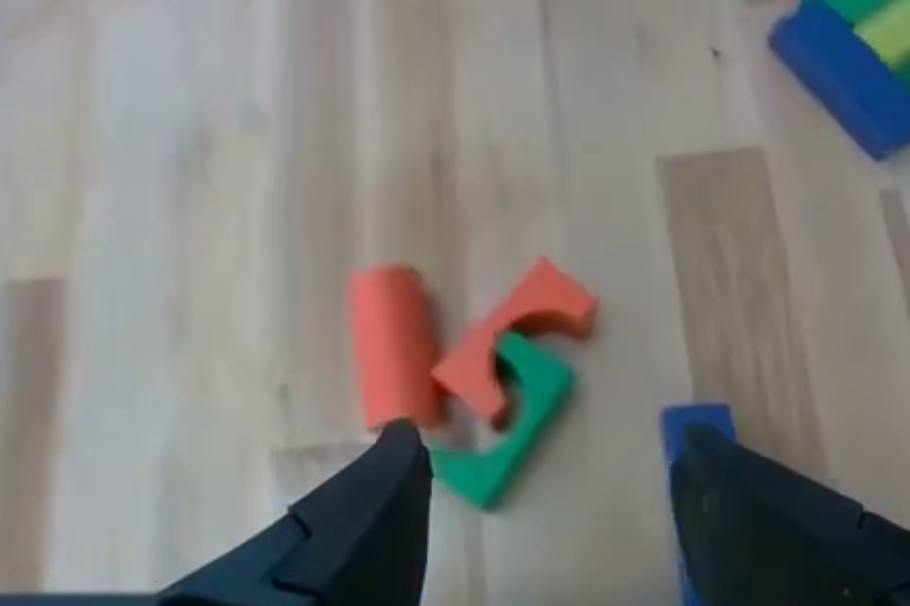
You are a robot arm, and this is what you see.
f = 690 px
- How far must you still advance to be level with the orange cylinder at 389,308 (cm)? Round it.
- 15cm.
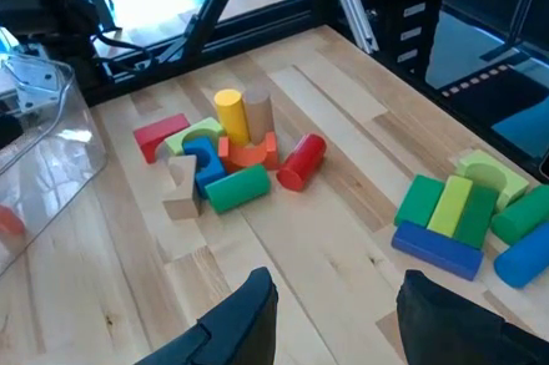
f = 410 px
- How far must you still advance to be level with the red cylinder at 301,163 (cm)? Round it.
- 31cm.
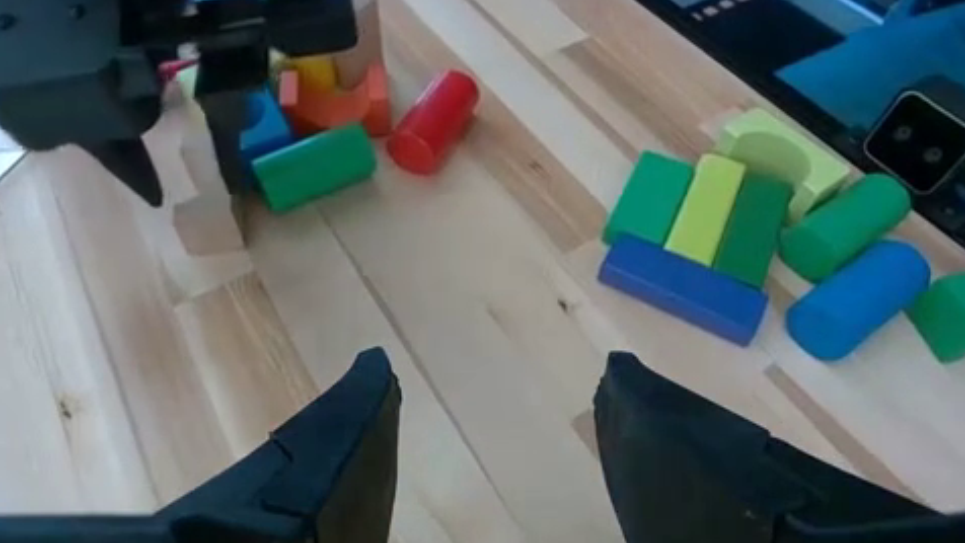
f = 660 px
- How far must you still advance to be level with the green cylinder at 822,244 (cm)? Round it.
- 20cm.
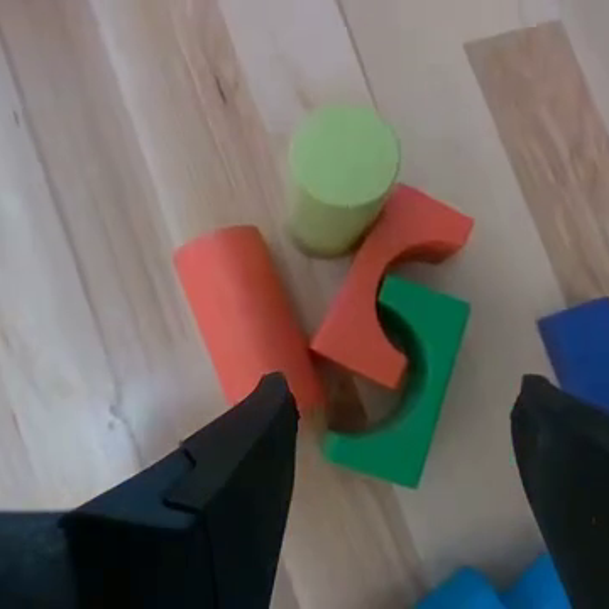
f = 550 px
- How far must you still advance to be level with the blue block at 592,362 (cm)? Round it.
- 8cm.
